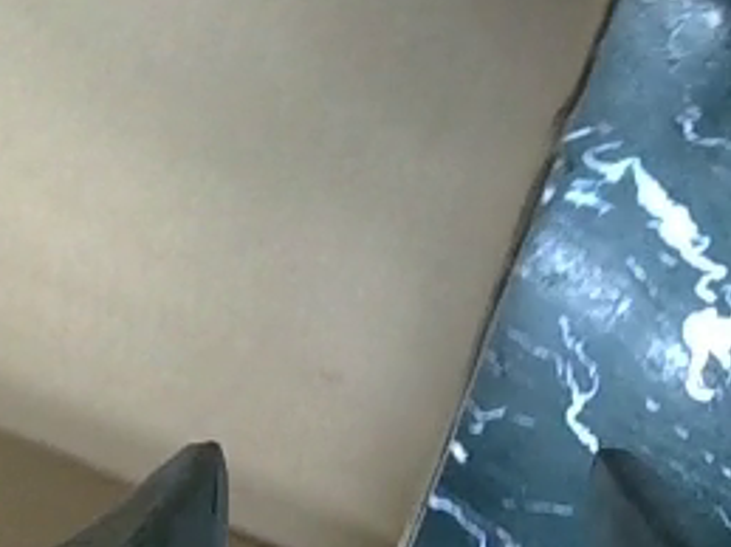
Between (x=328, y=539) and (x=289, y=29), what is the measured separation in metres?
0.131

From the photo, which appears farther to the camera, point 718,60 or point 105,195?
point 105,195

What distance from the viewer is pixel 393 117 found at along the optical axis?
7.10 inches

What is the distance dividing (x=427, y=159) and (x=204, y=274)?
2.30 inches

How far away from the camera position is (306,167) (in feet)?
0.634

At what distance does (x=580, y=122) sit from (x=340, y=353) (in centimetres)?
7.3

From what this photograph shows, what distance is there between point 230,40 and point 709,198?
8.1 centimetres

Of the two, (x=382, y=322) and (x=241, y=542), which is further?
(x=241, y=542)

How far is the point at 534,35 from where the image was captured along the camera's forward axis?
0.163 m

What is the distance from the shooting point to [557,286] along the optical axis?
0.191 metres

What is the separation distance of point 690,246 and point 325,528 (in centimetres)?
12.1

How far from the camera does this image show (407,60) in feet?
0.568

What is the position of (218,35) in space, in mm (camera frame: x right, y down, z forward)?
(-24, -39, 183)

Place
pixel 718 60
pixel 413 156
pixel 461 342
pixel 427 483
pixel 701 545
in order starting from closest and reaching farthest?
pixel 701 545 < pixel 718 60 < pixel 413 156 < pixel 461 342 < pixel 427 483

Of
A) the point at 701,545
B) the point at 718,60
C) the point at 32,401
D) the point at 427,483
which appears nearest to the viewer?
the point at 701,545

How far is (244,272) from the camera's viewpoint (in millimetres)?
215

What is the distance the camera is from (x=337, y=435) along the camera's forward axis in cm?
23.5

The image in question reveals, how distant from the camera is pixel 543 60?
0.165m

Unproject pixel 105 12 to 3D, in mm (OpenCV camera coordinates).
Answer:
(-43, -43, 188)

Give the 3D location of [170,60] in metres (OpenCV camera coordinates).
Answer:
(-0.033, -0.036, 0.190)

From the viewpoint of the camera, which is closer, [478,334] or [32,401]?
[478,334]

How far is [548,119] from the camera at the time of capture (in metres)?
0.171

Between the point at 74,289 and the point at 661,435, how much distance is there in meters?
0.124
